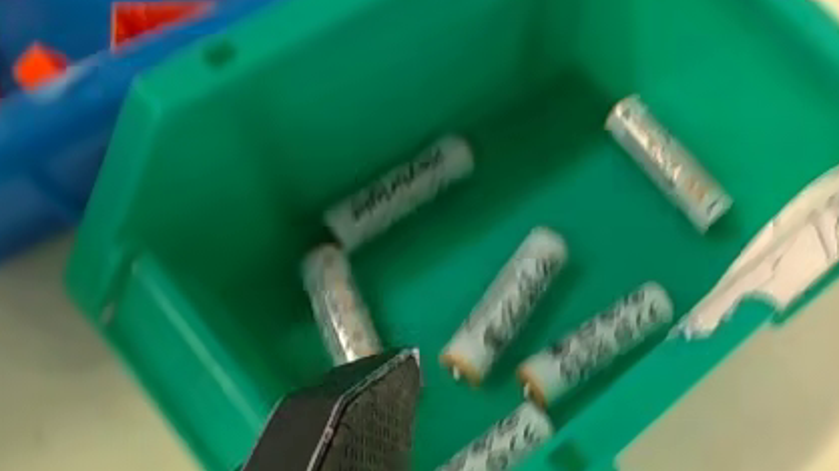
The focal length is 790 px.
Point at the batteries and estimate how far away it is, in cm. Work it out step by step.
Position in the image: (502, 299)
Edge pixels: (456, 375), (557, 235)
Size in pixels = √((557 − 456)² + (375 − 235)²) = 173 px
True size ≈ 5.2 cm
Distance = focal length × true size / size in pixels = 790 × 5.2 / 173 = 23.7 cm
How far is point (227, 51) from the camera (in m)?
0.168
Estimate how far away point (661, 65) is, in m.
0.241
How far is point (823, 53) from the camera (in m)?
0.195
